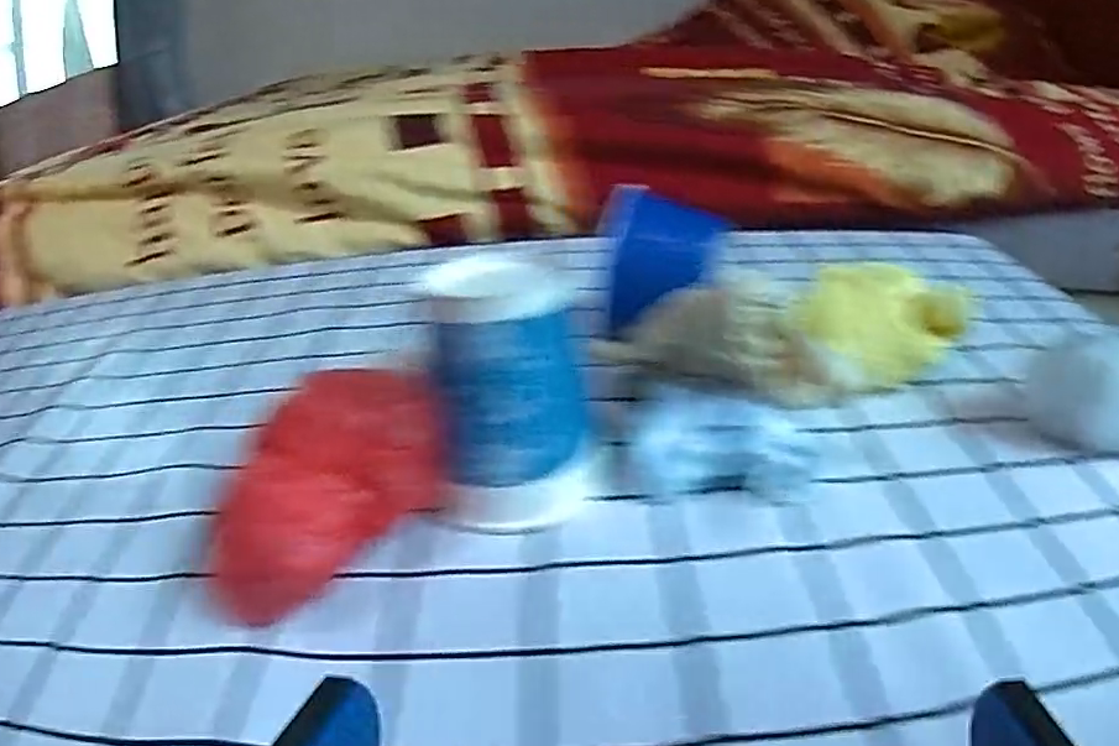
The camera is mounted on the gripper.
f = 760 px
More than 2 centimetres wide: is that true of the paper cup @ [506, 360]?
Options: Yes | No
Answer: Yes
Need the paper cup @ [506, 360]'s length.
Options: 6.1 centimetres | 3.8 centimetres | 9.9 centimetres
Answer: 9.9 centimetres
Please report the distance between the lens and the paper cup @ [506, 360].
Options: 13.6 centimetres | 24.0 centimetres
Answer: 24.0 centimetres
